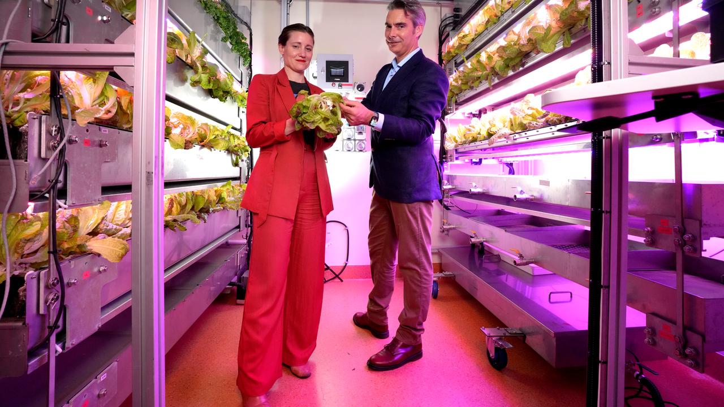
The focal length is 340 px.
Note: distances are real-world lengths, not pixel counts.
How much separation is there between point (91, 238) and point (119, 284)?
0.31 meters

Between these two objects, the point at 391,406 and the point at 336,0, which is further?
the point at 336,0

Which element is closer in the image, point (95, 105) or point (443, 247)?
point (95, 105)

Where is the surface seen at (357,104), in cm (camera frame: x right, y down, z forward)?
(-2, -47, 161)

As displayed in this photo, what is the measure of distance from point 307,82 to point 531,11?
5.01 ft

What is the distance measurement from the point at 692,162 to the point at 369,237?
2.00 m

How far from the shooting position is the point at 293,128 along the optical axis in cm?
150

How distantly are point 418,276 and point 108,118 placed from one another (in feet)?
5.15

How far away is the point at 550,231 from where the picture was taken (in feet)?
7.40

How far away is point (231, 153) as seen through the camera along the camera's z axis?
2996 mm

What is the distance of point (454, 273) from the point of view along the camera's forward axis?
3.07m

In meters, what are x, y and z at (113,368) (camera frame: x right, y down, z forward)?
(-0.89, 0.59, 1.21)

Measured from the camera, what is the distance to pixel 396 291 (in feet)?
10.3

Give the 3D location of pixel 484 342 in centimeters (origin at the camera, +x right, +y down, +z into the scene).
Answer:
(79, 90, 219)

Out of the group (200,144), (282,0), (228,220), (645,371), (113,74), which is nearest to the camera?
(113,74)

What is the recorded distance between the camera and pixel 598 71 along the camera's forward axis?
1.19 meters

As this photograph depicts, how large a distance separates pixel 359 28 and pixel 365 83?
601 millimetres

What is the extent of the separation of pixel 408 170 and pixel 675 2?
1.25m

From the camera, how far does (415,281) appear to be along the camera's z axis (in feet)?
6.07

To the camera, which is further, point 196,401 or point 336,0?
point 336,0

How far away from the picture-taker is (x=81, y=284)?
105 cm

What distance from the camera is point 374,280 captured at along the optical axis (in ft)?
7.16

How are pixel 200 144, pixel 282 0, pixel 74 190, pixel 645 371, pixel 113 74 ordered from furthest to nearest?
pixel 282 0, pixel 200 144, pixel 645 371, pixel 113 74, pixel 74 190
